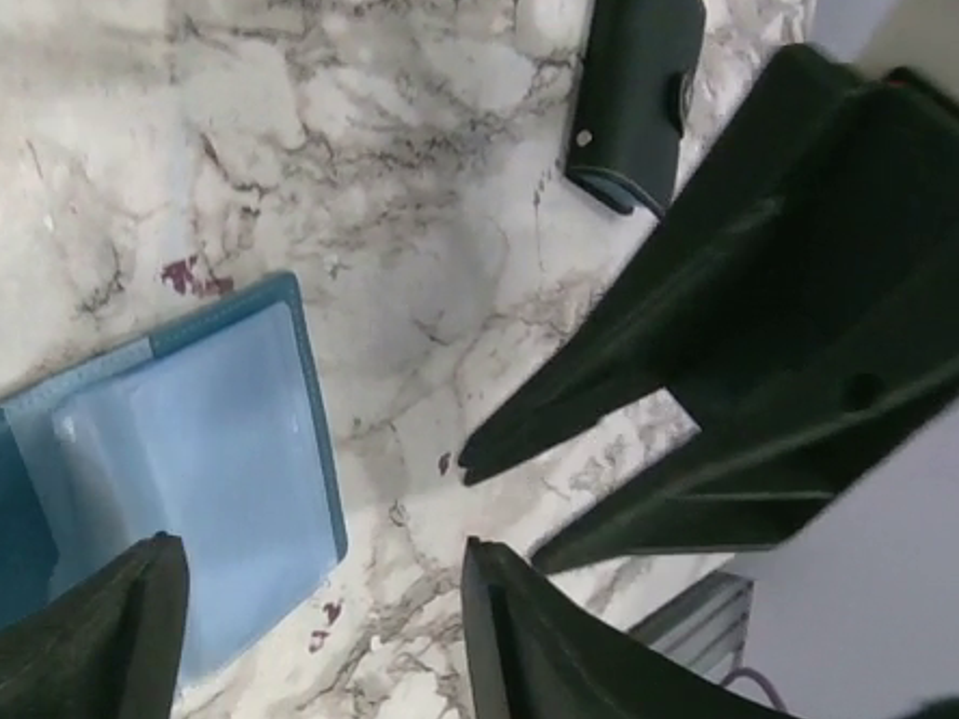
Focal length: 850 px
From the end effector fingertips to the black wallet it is 33.3 centimeters.
